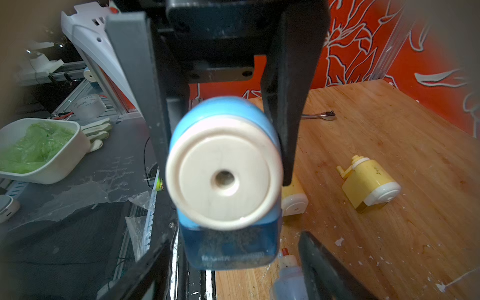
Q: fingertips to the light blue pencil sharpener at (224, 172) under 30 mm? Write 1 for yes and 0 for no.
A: 0
